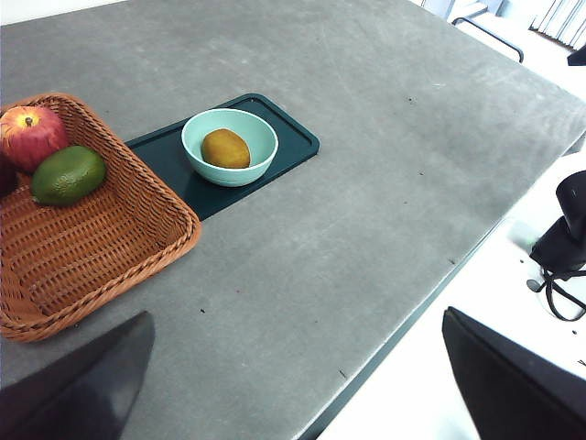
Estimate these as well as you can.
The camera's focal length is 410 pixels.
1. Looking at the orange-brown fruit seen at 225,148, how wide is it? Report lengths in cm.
6.0 centimeters.
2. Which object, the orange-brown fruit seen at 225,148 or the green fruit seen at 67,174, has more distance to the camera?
The orange-brown fruit.
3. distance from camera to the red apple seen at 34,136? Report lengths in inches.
17.7 inches.
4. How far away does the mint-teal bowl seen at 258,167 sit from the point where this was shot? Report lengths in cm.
52.0 centimeters.
